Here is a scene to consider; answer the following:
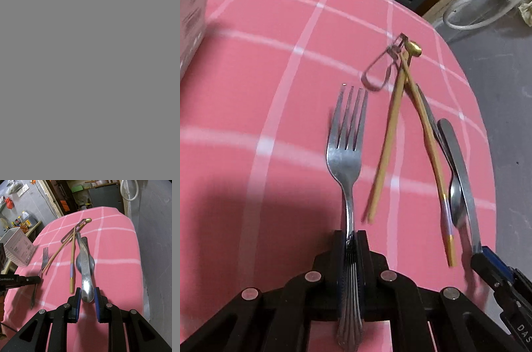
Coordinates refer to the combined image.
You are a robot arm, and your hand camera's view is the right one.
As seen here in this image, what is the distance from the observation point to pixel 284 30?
151 mm

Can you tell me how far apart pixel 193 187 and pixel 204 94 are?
2.58 inches

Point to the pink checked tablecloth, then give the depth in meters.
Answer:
(220, 169), 0.094 meters

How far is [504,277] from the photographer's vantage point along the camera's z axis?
5.23 inches

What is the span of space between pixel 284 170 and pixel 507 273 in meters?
0.210

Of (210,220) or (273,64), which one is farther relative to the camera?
(273,64)

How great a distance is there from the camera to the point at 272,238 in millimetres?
99

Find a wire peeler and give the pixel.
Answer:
(379,66)

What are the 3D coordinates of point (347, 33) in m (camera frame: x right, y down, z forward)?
(-0.008, -0.163, 0.191)

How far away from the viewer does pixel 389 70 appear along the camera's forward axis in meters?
0.205

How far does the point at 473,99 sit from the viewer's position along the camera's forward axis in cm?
29.3

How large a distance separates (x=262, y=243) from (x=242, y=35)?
0.171 meters

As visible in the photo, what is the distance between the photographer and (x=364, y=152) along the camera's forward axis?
0.150m

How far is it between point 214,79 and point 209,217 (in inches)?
3.78

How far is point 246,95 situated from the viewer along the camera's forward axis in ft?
0.384

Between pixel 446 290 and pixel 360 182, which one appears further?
pixel 360 182

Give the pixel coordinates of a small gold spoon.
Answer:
[415,48]

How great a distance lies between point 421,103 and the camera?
0.642 feet

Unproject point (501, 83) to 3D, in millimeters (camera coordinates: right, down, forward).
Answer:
(501, -322, 516)

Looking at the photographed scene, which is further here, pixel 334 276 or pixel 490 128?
pixel 490 128

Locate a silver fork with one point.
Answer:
(346, 159)
